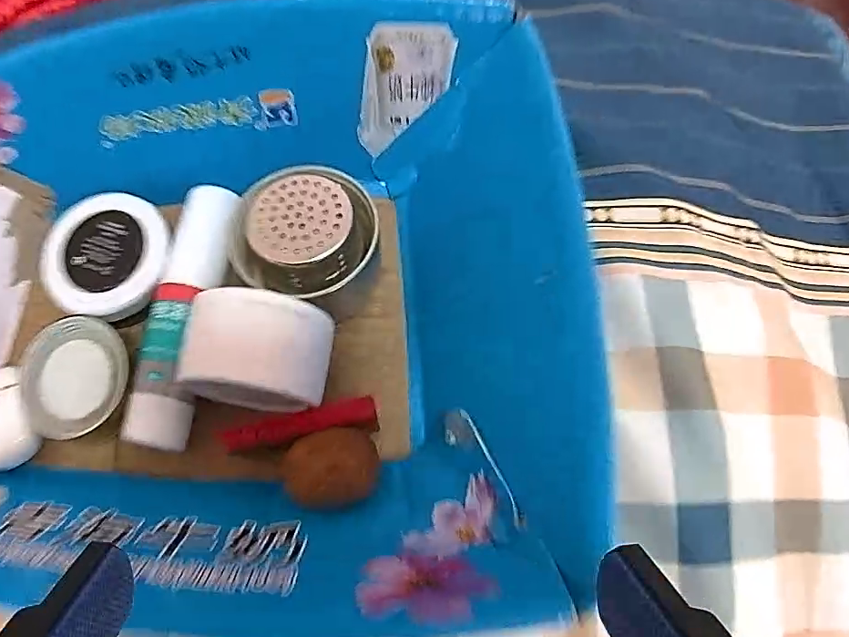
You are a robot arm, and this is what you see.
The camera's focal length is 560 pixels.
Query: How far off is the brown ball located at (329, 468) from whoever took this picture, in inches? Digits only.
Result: 9
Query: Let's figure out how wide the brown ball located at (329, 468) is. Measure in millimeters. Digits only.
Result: 41
